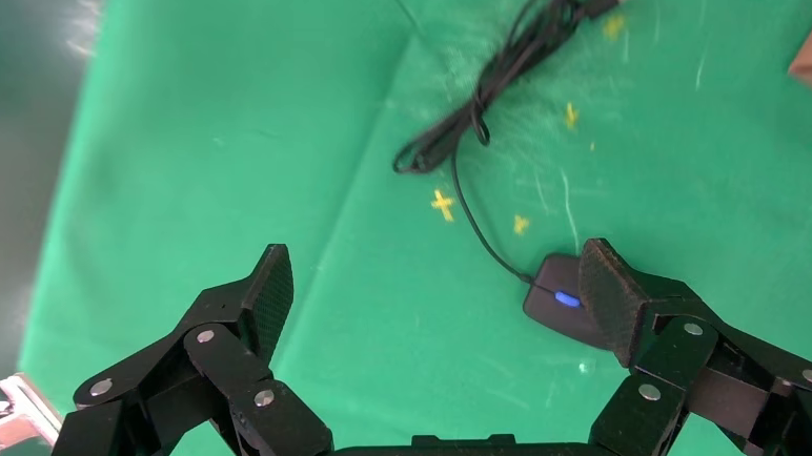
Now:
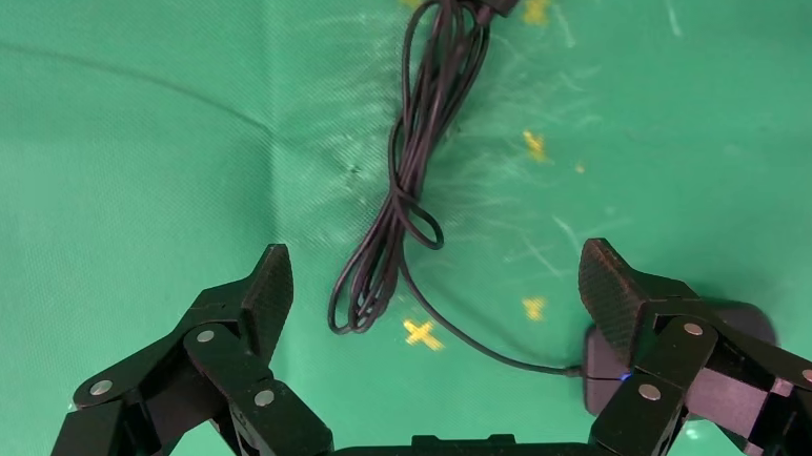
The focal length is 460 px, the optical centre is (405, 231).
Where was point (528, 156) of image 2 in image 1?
[563, 120]
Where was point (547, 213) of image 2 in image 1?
[558, 165]
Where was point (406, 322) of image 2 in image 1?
[437, 190]
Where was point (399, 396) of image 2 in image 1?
[410, 238]
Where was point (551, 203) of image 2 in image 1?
[564, 159]
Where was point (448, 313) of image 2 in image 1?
[467, 199]
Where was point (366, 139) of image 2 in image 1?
[469, 58]
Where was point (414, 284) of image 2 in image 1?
[455, 167]
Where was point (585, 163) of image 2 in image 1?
[597, 143]
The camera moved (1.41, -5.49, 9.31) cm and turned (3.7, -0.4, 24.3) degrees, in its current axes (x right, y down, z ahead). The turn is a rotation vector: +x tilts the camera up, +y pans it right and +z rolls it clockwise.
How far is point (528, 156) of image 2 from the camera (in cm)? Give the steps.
Same point in image 1: (563, 120)
Lens distortion: small
With the camera's turn undone = (563, 120) rotated by (-3.7, 0.4, -24.3) degrees = (511, 95)
Parallax in y = 95 - 156 = -61 px
Pixels from centre = 95 - 231 = -136 px
Depth = (focal length × move down - pixels from centre × move ahead) / parallax = (460 × (-5.49) - (-136) × 9.31) / (-61) = (-2525.4 - (-1266.16)) / (-61) = -1259.24 / (-61) = 20.6 cm
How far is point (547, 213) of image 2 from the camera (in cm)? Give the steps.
Same point in image 1: (558, 165)
Lens distortion: small
With the camera's turn undone = (558, 165) rotated by (-3.7, 0.4, -24.3) degrees = (526, 137)
Parallax in y = 137 - 213 = -76 px
Pixels from centre = 137 - 231 = -94 px
Depth = (focal length × move down - pixels from centre × move ahead) / parallax = (460 × (-5.49) - (-94) × 9.31) / (-76) = (-2525.4 - (-875.14)) / (-76) = -1650.26 / (-76) = 21.7 cm
